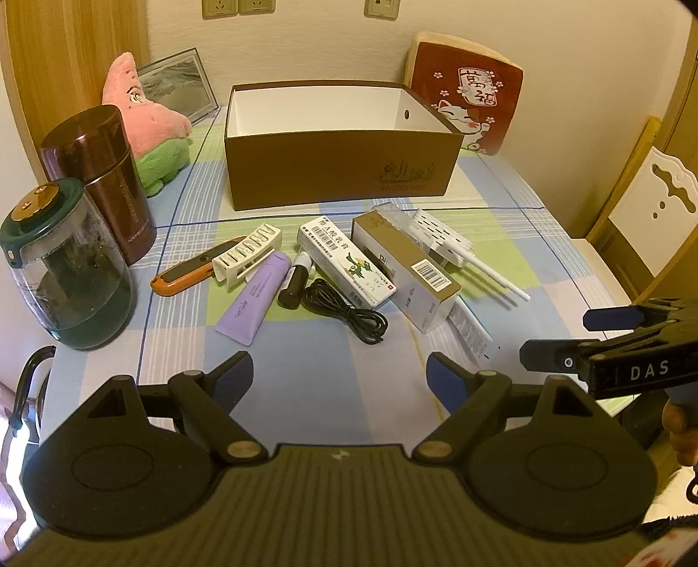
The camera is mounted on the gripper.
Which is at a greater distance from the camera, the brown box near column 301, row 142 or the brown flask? The brown box.
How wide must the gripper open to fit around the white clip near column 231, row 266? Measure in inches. 1.3 in.
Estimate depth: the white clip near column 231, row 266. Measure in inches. 12.8 in.
